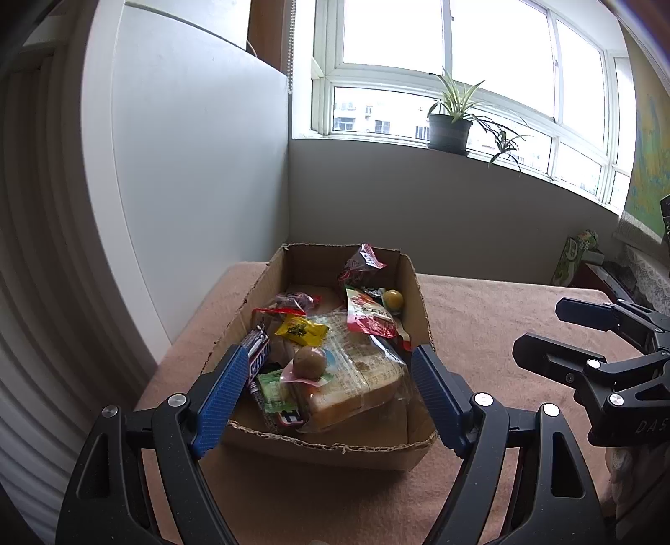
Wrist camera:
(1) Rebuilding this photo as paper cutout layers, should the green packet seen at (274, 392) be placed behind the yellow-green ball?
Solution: no
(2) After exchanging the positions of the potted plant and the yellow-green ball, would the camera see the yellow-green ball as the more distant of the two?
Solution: yes
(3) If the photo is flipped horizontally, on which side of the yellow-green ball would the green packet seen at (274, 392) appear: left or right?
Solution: right
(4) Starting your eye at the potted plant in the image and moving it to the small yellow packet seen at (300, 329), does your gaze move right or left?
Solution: left
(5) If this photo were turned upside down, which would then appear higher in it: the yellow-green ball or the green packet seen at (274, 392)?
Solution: the green packet
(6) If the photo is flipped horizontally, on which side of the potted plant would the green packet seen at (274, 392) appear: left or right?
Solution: right
